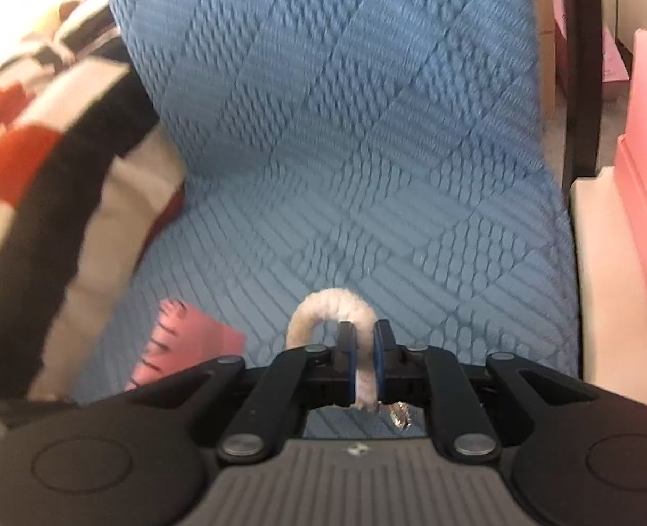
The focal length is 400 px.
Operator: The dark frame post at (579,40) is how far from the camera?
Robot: 18.7 cm
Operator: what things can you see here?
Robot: a black gripper with a loop of white rope, a blue quilted cover, a striped fabric item, a small pink piece with dark marks, and some pink and cream things on the right.
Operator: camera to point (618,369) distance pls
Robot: 16.3 cm
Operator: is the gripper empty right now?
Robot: no, it's holding something
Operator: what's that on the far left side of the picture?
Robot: a striped piece of fabric, maybe a cushion
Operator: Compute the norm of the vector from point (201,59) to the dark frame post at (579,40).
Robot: 29.6 cm
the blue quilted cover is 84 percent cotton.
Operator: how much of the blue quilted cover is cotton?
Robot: it's 84 percent cotton.
